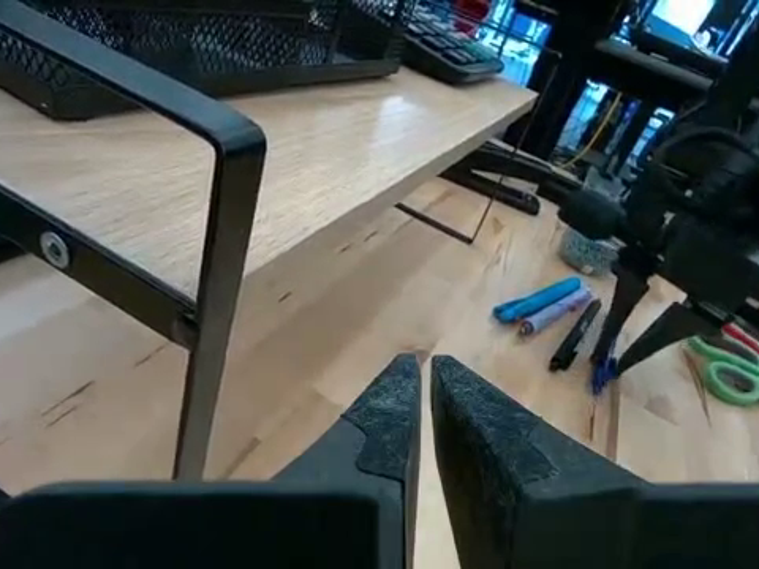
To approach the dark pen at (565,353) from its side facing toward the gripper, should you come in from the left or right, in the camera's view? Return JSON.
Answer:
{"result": "left"}
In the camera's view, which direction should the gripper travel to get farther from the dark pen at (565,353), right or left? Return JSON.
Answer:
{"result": "left"}
